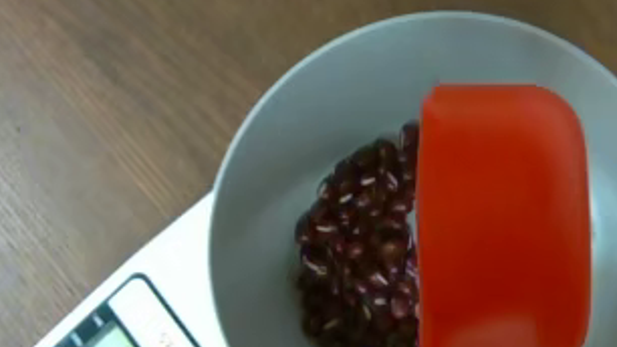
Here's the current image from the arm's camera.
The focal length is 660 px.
Q1. Estimate the extra distance from the camera to the point at (x=63, y=160) compared with the point at (x=593, y=184).
A1. It's 4.2 inches farther away.

Q2. The point at (x=164, y=83) and the point at (x=390, y=216): distance?
A2. I get 5.1 inches.

Q3. How far would I have to move to get from the point at (x=216, y=41) to the point at (x=583, y=23) in a straight line?
A3. Approximately 5.9 inches.

Q4. Relative to the camera, is the point at (x=216, y=41) nearer than the point at (x=390, y=216)?
A4. no

Q5. distance from camera to the point at (x=140, y=295)?
A5. Around 9.5 inches.

Q6. Distance of the point at (x=583, y=23) from camera < 7 inches?
A6. no

Q7. Can you tell how far the point at (x=164, y=83) is from the camera?
A7. Around 11.2 inches.

